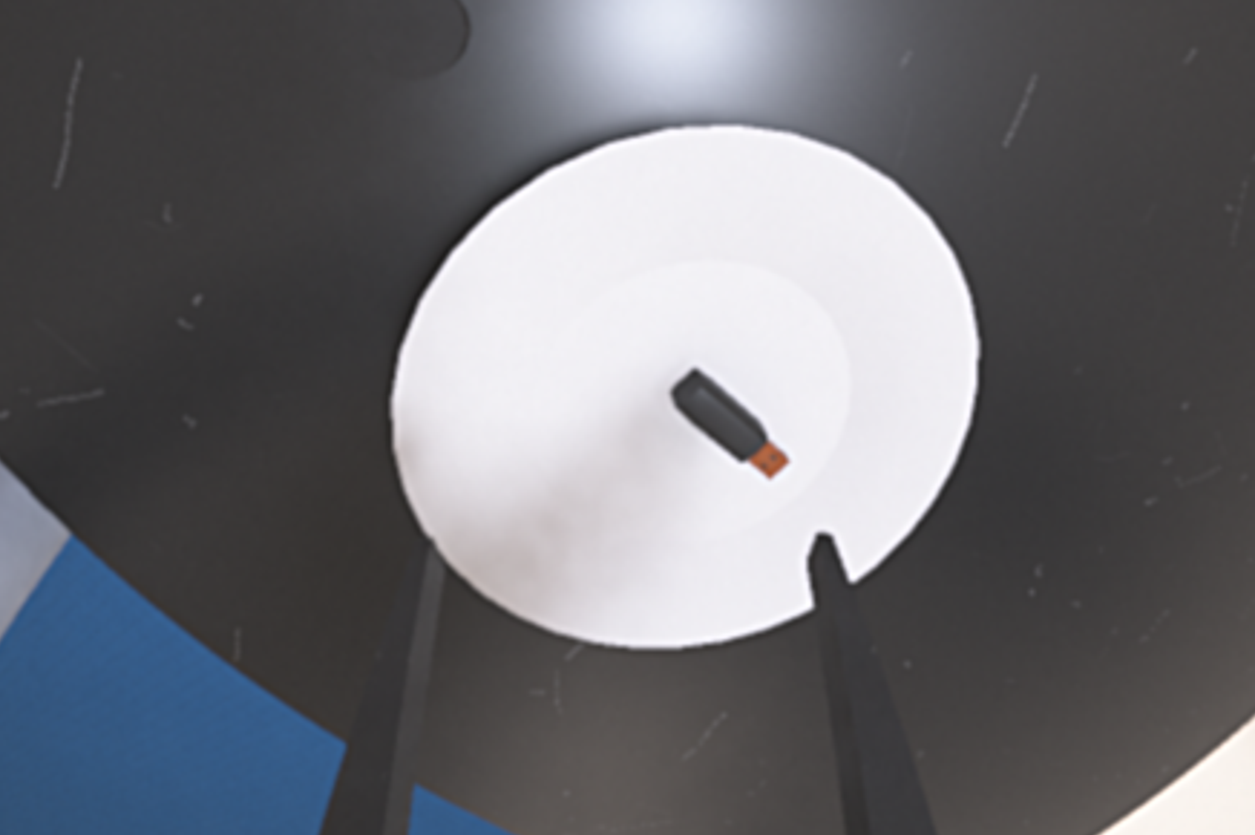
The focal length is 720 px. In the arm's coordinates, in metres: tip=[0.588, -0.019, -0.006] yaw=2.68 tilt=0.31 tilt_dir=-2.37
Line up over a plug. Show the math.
Plug: at (726, 421)
Where the gripper would land: (596, 382)
Gap right in the image ≈ 0.033 m
Gap up in the image ≈ -0.007 m
Image right, in the arm's axes = (cos(yaw), sin(yaw)) = (cos(2.68), sin(2.68)) = (-0.895, 0.445)
Image up, in the arm's axes = (-sin(yaw), cos(yaw)) = (-0.445, -0.895)
Move = gap right × image right + gap up × image up = 0.033 × (-0.895, 0.445) + (-0.007) × (-0.445, -0.895) = (-0.026, 0.021) m
New position = tip + move = (0.588, -0.019) + (-0.026, 0.021) = (0.562, 0.002) m
Length of the move = √((-0.026)² + 0.021²) = 0.033 m
Lined up before moving (within 0.02 m)? 0.033 ≥ 0.02, so no
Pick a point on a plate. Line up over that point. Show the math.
Plate: at (600, 355)
Where the gripper would land: (596, 382)
Gap right in the image ≈ 0.002 m
Gap up in the image ≈ 0.008 m
Image right, in the arm's axes = (cos(yaw), sin(yaw)) = (cos(2.68), sin(2.68)) = (-0.895, 0.445)
Image up, in the arm's axes = (-sin(yaw), cos(yaw)) = (-0.445, -0.895)
Move = gap right × image right + gap up × image up = 0.002 × (-0.895, 0.445) + 0.008 × (-0.445, -0.895) = (-0.005, -0.006) m
New position = tip + move = (0.588, -0.019) + (-0.005, -0.006) = (0.583, -0.025) m
Length of the move = √((-0.005)² + (-0.006)²) = 0.008 m
Lined up before moving (within 0.02 m)? 0.008 < 0.02, so yes
